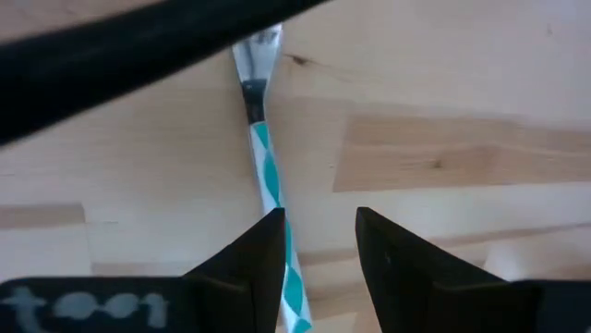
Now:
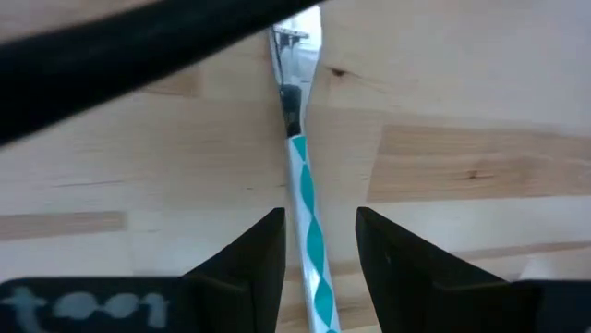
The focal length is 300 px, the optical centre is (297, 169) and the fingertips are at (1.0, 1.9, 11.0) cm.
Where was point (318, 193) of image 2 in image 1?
[283, 182]
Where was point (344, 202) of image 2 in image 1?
[311, 191]
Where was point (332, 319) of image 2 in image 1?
[303, 309]
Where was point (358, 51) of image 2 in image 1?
[320, 40]
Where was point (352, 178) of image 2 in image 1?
[318, 166]
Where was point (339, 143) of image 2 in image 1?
[303, 132]
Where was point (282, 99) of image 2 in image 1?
[241, 86]
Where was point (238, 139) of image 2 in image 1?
[197, 127]
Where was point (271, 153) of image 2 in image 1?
[232, 142]
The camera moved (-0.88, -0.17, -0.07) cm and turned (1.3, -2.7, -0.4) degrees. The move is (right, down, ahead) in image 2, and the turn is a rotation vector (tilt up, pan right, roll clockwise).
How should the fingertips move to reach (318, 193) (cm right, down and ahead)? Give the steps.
Match in image 1: (283, 182)
Lens distortion: small
Corrected for the turn = (283, 182) rotated by (-1.3, 2.7, 0.4) degrees = (297, 189)
Shift in x = 297 − 318 = -21 px
Pixels from centre = 297 − 297 = 0 px
Depth = (focal length × move right − pixels from centre × move ahead) / shift = (300 × (-0.88) − 0 × (-0.07)) / (-21) = (-264 − 0) / (-21) = -264 / (-21) = 12.6 cm
Right of the camera = (x − centre x) × depth / focal length = (318 − 297) × 12.6 / 300 = 0.9 cm
Down from the camera = (y − centre y) × depth / focal length = (193 − 169) × 12.6 / 300 = 1.0 cm
From the fingertips = (right, down, depth) − fingertips = (0.9, 1.0, 12.6) − (1.0, 1.9, 11.0) = (-0.1, -0.9, 1.6) cm
Would the fingertips close on that exact spot? no
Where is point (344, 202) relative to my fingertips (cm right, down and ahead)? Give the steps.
Match in image 1: (311, 191)
Lens distortion: small
Corrected for the turn = (311, 191) rotated by (-1.3, 2.7, 0.4) degrees = (325, 198)
Shift in x = 325 − 344 = -19 px
Pixels from centre = 325 − 297 = 28 px
Depth = (focal length × move right − pixels from centre × move ahead) / shift = (300 × (-0.88) − 28 × (-0.07)) / (-19) = (-264 − (-1.96)) / (-19) = -262.04 / (-19) = 13.8 cm
Right of the camera = (x − centre x) × depth / focal length = (344 − 297) × 13.8 / 300 = 2.2 cm
Down from the camera = (y − centre y) × depth / focal length = (202 − 169) × 13.8 / 300 = 1.5 cm
From the fingertips = (right, down, depth) − fingertips = (2.2, 1.5, 13.8) − (1.0, 1.9, 11.0) = (1.2, -0.4, 2.8) cm
Would the fingertips close on that exact spot? no
